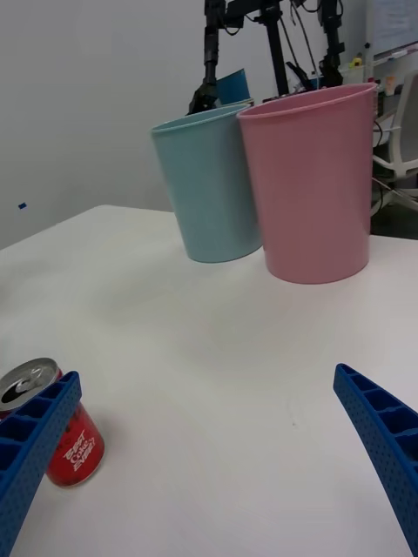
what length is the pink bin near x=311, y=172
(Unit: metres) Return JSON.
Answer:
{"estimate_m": 0.265}
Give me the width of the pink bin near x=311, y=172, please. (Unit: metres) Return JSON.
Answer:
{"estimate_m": 0.142}
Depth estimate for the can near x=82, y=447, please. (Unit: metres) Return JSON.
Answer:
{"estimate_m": 0.277}
